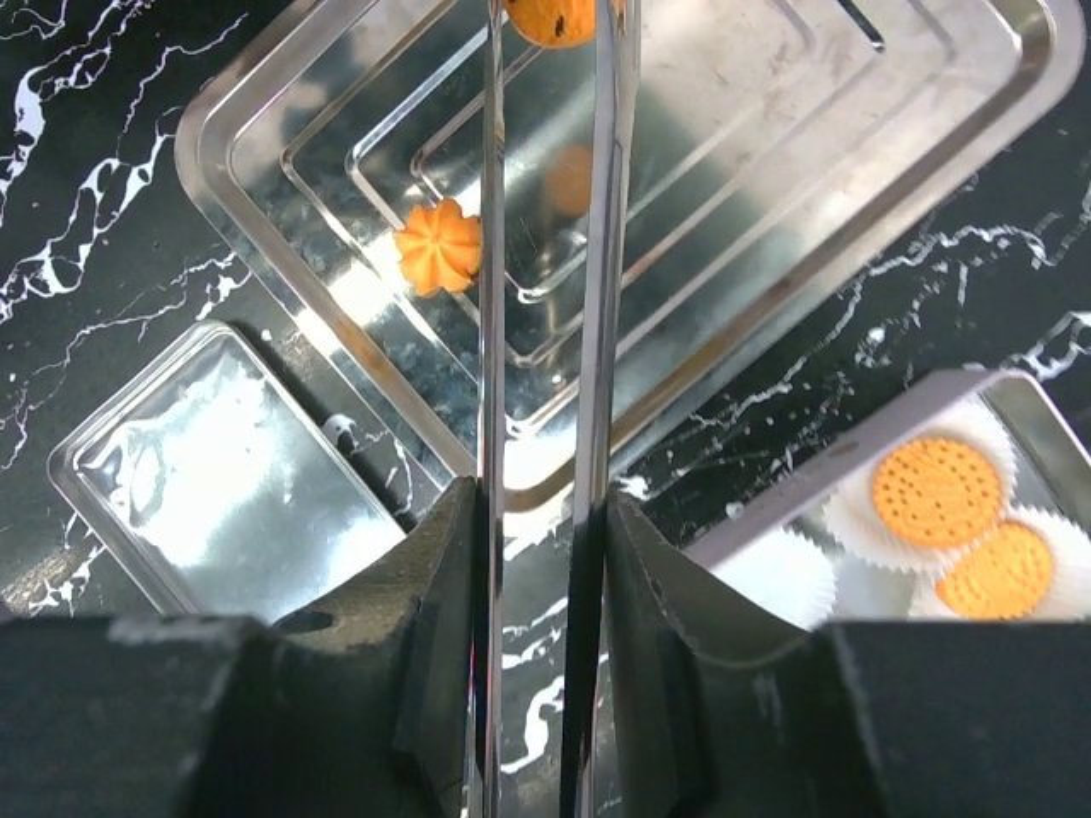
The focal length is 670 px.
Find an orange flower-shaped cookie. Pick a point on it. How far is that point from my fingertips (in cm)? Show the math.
Where the fingertips would meet: pixel (544, 503), depth ≈ 14.9 cm
Orange flower-shaped cookie: pixel (440, 244), depth ≈ 30.1 cm
Forward = object depth - fingertip depth = 30.1 - 14.9 = 15.2 cm
Right of the fingertips ≈ -4.9 cm
Down from the fingertips ≈ -9.7 cm
Straight-line distance = √(forward² + right² + down²) = √(15.2² + (-4.9)² + (-9.7)²) = 18.7 cm
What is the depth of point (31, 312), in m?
0.328
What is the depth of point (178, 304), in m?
0.324
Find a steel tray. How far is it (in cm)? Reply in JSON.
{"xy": [733, 171], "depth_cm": 30.5}
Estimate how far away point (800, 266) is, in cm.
30.5
